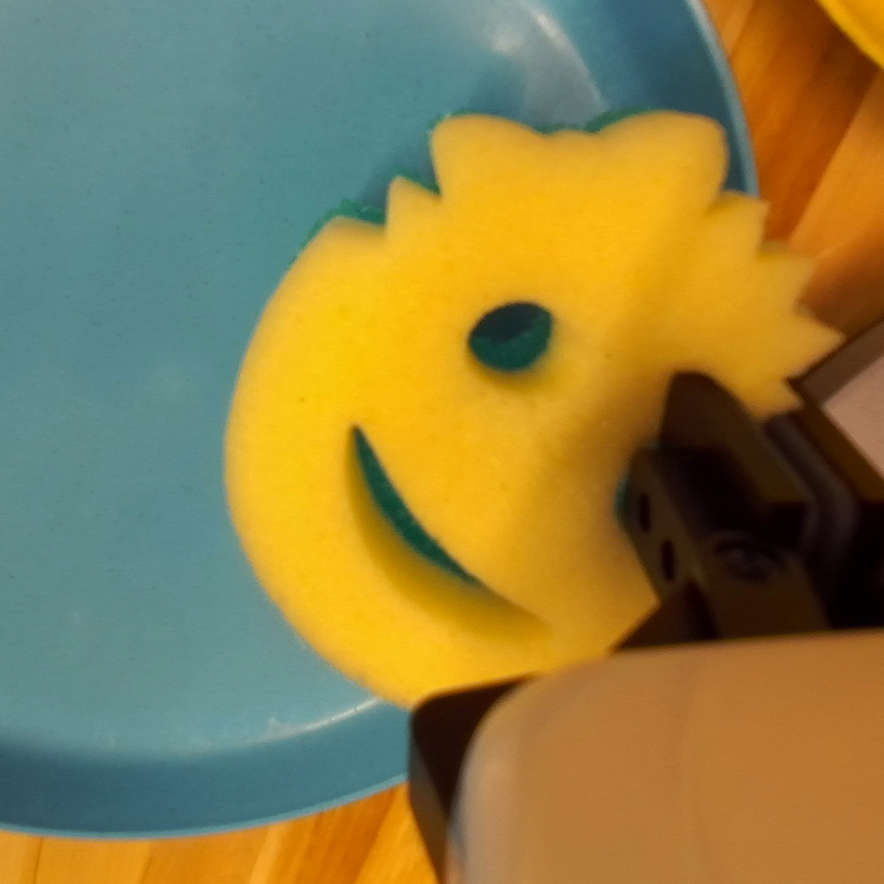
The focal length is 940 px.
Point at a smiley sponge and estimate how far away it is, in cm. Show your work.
Pixel: (557, 341)
Endpoints: (321, 653), (694, 116)
Apparent size = √((694 − 321)² + (653 − 116)²) = 654 px
Actual size ≈ 10.3 cm
Distance = focal length × actual size ÷ apparent size = 940 × 10.3 ÷ 654 = 14.8 cm
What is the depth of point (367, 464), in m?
0.157
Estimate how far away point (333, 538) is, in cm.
15.5
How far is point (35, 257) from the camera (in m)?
0.191
